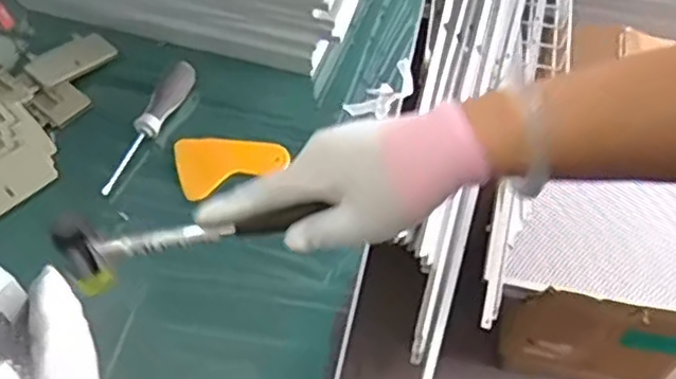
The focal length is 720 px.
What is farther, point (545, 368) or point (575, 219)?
point (545, 368)

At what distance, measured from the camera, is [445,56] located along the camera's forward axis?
3.222ft

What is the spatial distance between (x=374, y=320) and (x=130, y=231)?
29.70 inches

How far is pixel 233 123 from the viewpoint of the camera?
0.837 meters

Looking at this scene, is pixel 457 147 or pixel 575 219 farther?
pixel 575 219

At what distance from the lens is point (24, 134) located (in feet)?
2.169

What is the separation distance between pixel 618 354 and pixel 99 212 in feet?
2.493

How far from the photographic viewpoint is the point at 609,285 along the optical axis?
2.893 ft

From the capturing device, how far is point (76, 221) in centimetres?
44.8

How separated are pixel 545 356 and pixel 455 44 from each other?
1.606 feet

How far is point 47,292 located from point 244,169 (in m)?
0.367

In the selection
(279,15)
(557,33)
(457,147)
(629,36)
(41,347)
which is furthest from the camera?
(629,36)

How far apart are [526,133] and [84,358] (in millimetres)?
267

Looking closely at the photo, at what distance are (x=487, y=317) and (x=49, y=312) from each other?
0.552 metres

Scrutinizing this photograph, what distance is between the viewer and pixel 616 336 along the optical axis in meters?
1.005

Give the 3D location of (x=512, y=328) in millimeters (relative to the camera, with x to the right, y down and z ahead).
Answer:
(265, 212, 1099)

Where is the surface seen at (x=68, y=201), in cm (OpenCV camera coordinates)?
(-24.2, 1.1, 64.7)

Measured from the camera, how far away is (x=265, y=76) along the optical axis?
767 mm

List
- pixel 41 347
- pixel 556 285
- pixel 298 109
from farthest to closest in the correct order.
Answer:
pixel 556 285 → pixel 298 109 → pixel 41 347

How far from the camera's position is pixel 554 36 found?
1.067 meters

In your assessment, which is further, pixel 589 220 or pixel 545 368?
pixel 545 368

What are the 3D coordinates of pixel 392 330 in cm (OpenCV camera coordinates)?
(9.9, 25.7, 131.4)

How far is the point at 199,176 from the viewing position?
65.5 cm
